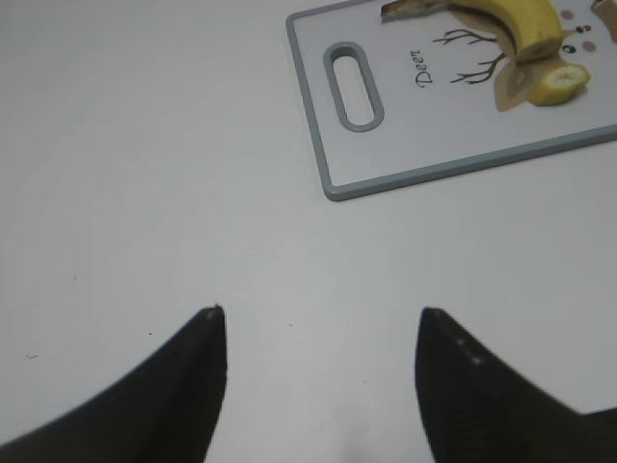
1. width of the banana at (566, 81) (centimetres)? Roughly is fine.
Looks like 3 cm.
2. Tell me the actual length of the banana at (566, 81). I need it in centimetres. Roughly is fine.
Maybe 4 cm.
